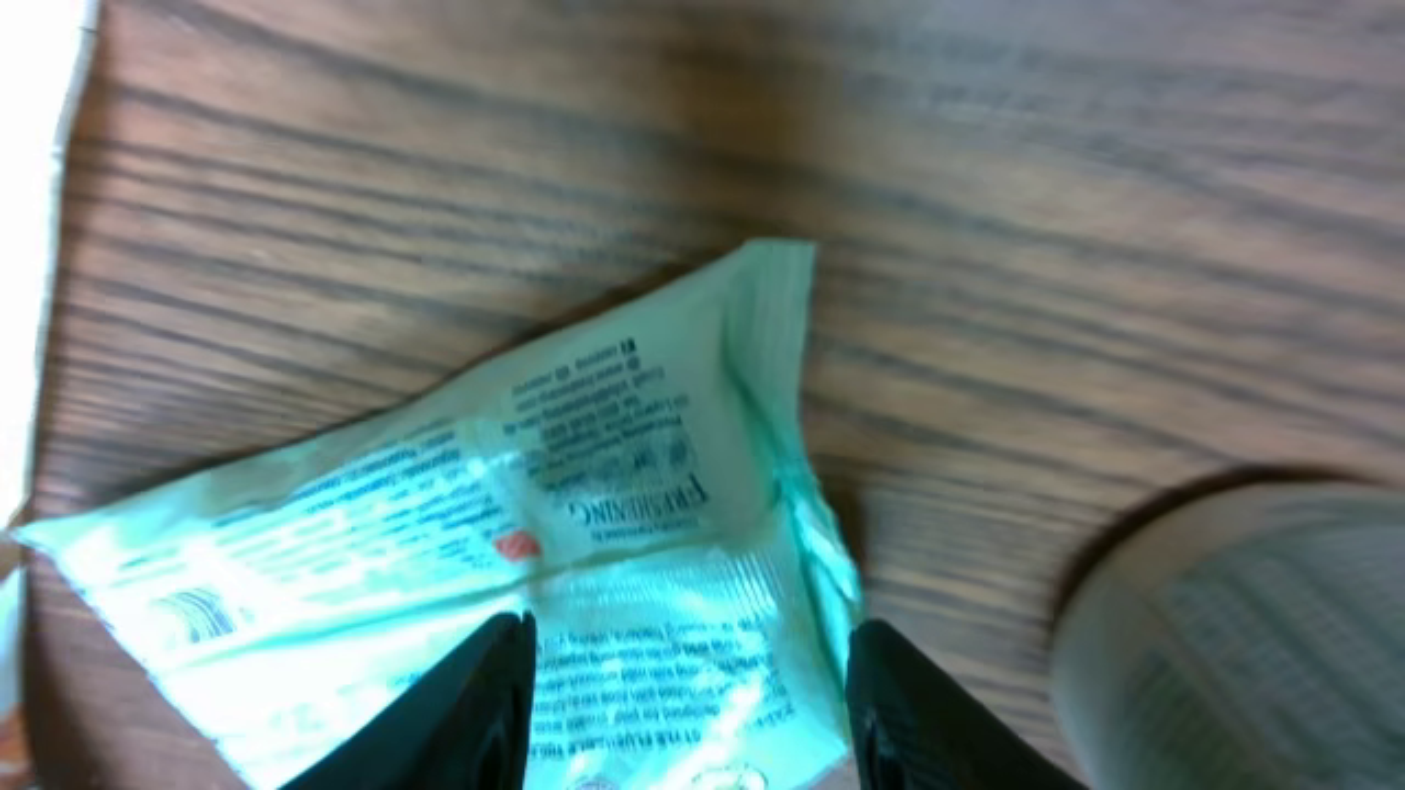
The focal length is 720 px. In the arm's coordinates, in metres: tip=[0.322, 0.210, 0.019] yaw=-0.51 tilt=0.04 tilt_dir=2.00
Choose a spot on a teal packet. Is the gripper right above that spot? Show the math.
Teal packet: pixel (582, 492)
Going straight down, the gripper lands at: (697, 613)
Offset right in the image: about -0.017 m
Offset up in the image: about 0.016 m
Image right, in the arm's axes = (cos(yaw), sin(yaw)) = (cos(-0.51), sin(-0.51)) = (0.873, -0.488)
Image up, in the arm's axes = (-sin(yaw), cos(yaw)) = (0.488, 0.873)
Move = offset right * image right + offset up * image up = -0.017 * (0.873, -0.488) + 0.016 * (0.488, 0.873) = (-0.007, 0.022) m
Target = tip + move = (0.322, 0.210) + (-0.007, 0.022) = (0.315, 0.232) m
Length of the move = sqrt((-0.007)^2 + 0.022^2) = 0.023 m
Lined up (within 0.02 m)? 0.023 >= 0.02, so no
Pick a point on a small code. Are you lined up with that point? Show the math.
Small code: pixel (198, 604)
Going straight down, the gripper lands at: (697, 613)
Offset right in the image: about -0.082 m
Offset up in the image: about -0.008 m
Image right, in the arm's axes = (cos(yaw), sin(yaw)) = (cos(-0.51), sin(-0.51)) = (0.873, -0.488)
Image up, in the arm's axes = (-sin(yaw), cos(yaw)) = (0.488, 0.873)
Move = offset right * image right + offset up * image up = -0.082 * (0.873, -0.488) + (-0.008) * (0.488, 0.873) = (-0.075, 0.033) m
Target = tip + move = (0.322, 0.210) + (-0.075, 0.033) = (0.247, 0.243) m
Length of the move = sqrt((-0.075)^2 + 0.033^2) = 0.082 m
Lined up (within 0.02 m)? 0.082 >= 0.02, so no
